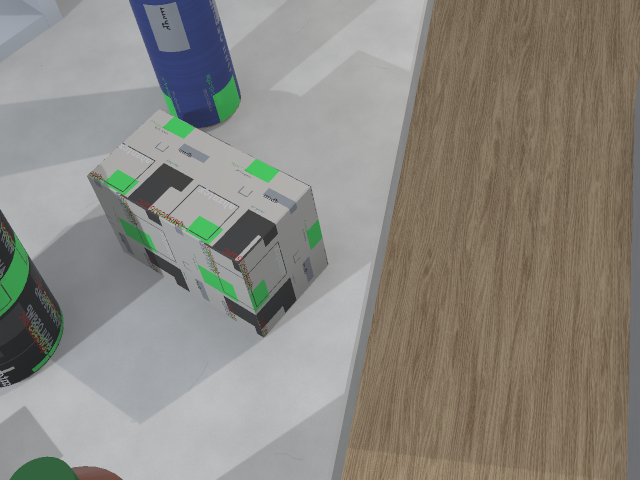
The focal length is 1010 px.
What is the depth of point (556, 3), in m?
2.080
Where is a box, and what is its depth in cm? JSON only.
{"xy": [212, 220], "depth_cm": 56.3}
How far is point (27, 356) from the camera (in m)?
0.594
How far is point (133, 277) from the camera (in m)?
0.645
